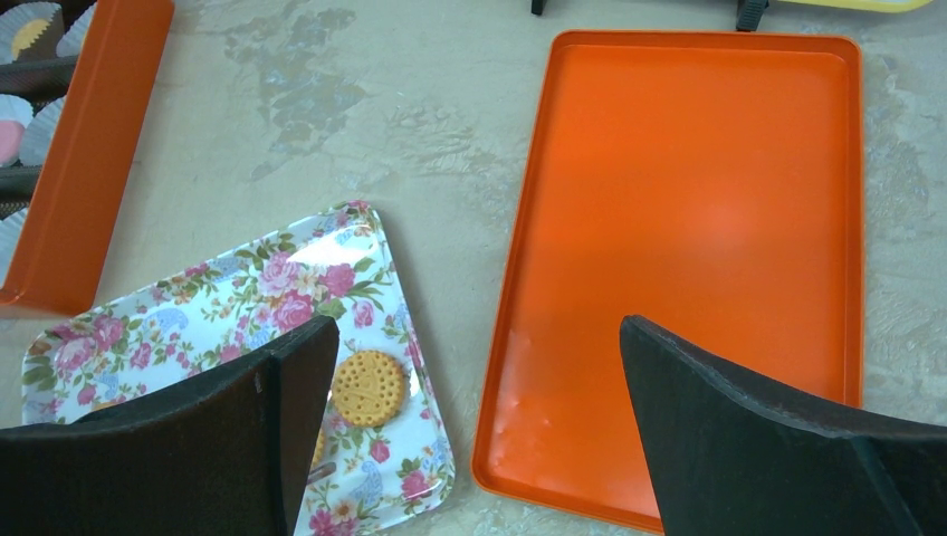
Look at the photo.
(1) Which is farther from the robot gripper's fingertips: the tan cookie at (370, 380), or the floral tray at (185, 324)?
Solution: floral tray
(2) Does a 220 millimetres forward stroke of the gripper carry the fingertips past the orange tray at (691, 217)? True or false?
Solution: True.
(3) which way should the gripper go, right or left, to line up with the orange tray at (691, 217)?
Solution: right
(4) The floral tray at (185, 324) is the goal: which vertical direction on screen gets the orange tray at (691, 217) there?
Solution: down
